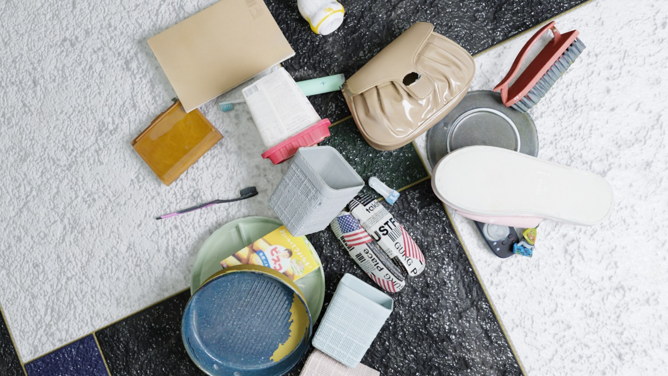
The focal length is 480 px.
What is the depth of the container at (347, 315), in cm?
75.3
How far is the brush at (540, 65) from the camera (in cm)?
74.5
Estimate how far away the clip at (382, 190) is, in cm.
79.3
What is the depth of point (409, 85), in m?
0.70
